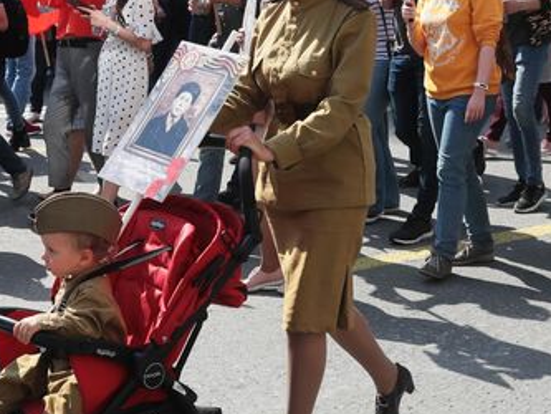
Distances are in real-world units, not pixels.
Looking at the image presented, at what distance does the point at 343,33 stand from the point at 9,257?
4.37m

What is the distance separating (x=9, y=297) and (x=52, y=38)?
8.24m

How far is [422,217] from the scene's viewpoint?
8.62 meters

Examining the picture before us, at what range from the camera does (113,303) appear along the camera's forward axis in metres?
4.11

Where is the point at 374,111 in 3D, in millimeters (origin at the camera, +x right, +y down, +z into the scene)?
(609, -583, 8949)

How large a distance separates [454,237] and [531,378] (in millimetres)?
1765

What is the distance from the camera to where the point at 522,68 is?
945 cm

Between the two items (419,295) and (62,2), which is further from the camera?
(62,2)

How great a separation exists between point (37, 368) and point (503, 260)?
445 centimetres

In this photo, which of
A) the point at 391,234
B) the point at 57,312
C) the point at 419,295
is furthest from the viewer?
the point at 391,234

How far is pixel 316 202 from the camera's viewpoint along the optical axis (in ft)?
15.0

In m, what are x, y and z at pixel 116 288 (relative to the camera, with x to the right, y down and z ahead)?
(-0.47, 0.24, 4.33)

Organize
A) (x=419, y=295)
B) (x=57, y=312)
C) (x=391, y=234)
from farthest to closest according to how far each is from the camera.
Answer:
(x=391, y=234)
(x=419, y=295)
(x=57, y=312)

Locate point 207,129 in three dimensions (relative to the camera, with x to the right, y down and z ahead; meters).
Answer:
(-0.20, -0.23, 4.39)

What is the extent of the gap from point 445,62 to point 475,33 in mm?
224

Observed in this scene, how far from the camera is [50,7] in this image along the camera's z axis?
988 centimetres

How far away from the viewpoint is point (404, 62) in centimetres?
881

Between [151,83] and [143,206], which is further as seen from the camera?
[151,83]

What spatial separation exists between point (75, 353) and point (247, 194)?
726mm

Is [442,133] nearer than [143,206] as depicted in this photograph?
No

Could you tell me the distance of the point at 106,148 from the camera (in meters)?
8.73

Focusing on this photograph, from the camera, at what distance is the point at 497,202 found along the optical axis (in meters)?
9.76

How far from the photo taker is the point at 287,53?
467 centimetres
